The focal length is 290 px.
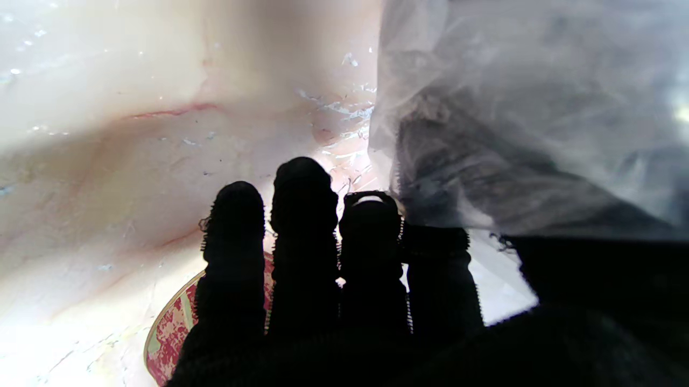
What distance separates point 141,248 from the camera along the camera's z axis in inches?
5.66

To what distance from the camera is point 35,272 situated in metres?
0.113

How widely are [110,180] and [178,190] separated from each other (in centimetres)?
3.0

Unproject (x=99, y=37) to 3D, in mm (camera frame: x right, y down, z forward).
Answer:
(-88, -53, 102)

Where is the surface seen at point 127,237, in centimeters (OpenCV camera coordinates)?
(-10.4, 2.2, 13.6)

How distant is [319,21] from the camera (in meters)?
0.179

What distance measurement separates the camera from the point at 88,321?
13.7 cm

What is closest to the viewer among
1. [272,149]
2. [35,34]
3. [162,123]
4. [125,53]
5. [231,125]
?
[35,34]

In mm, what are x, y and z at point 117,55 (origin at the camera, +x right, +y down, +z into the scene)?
(-86, -50, 107)

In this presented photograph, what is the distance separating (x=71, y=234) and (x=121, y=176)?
2.9cm

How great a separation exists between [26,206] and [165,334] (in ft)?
0.314

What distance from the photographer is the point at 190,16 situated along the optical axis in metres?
0.122

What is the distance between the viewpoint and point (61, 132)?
10.3 cm

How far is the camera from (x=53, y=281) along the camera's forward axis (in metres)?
0.119

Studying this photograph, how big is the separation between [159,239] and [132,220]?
0.062ft

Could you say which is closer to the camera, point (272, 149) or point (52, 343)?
point (52, 343)

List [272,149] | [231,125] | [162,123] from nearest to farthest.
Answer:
1. [162,123]
2. [231,125]
3. [272,149]

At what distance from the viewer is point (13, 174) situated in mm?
97

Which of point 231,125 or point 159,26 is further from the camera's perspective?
point 231,125

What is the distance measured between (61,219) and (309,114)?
0.459ft

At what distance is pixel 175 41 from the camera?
0.121 metres

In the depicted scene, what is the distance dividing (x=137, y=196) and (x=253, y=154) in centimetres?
6.5
